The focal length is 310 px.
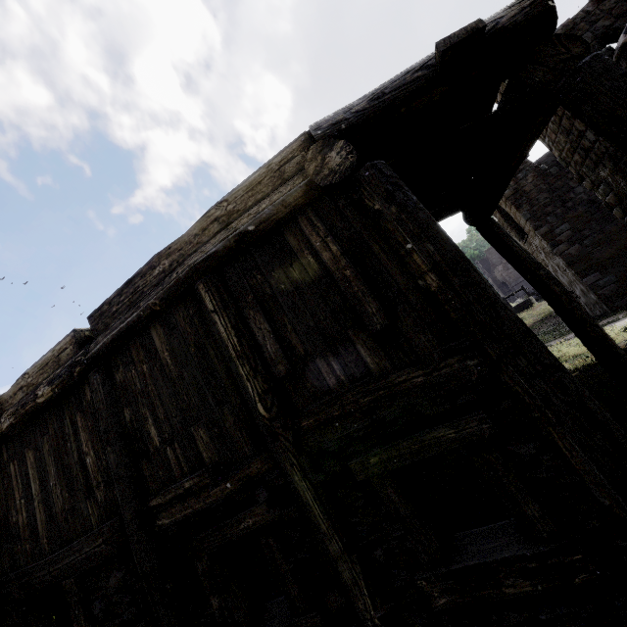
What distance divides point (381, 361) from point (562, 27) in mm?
15101

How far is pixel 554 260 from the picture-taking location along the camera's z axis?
18.0 meters

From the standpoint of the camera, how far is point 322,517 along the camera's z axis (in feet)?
10.5

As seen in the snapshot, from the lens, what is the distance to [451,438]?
9.29 ft

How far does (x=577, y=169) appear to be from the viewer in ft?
34.8

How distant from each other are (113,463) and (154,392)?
1.11 m

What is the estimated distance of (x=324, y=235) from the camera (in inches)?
137

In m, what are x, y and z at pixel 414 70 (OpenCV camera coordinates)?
(1.04, -2.50, 3.22)

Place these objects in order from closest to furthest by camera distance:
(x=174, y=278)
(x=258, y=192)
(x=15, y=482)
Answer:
(x=258, y=192) → (x=174, y=278) → (x=15, y=482)

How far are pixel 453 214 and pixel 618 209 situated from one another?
22.9 ft

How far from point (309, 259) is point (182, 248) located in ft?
6.25

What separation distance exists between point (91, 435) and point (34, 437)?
1.47 meters

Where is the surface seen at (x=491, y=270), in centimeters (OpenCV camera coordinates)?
(3020, -724, 5325)

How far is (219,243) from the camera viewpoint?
3986 millimetres

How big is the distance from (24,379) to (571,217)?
2245cm

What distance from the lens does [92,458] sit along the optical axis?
459 centimetres

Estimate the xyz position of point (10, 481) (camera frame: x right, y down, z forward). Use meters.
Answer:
(-5.16, 2.86, 5.33)

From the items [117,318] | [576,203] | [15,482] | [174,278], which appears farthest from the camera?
[576,203]

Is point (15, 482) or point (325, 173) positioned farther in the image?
point (15, 482)

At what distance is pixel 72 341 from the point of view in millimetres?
5047

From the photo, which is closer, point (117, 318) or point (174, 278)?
point (174, 278)

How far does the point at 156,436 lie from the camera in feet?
13.7
